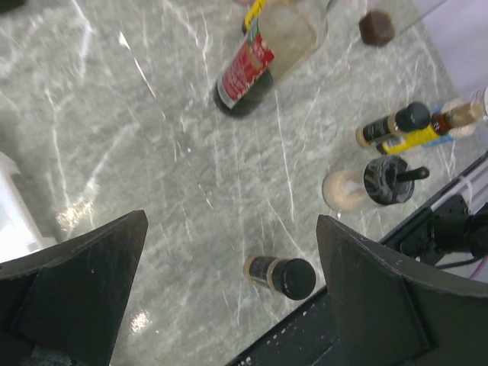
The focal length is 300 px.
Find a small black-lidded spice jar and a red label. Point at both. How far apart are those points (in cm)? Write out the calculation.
Small black-lidded spice jar: at (290, 277), depth ≈ 29.2 cm
Red label: at (252, 61), depth ≈ 29.8 cm
Gap across the image ≈ 21.8 cm
Depth gap = 29.8 − 29.2 = 0.6 cm
Straight-line distance = √(gap across the image² + depth gap²) = √(21.8² + 0.6²) = 21.8 cm
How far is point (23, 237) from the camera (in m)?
0.238
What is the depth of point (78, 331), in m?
0.089
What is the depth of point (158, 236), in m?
0.353
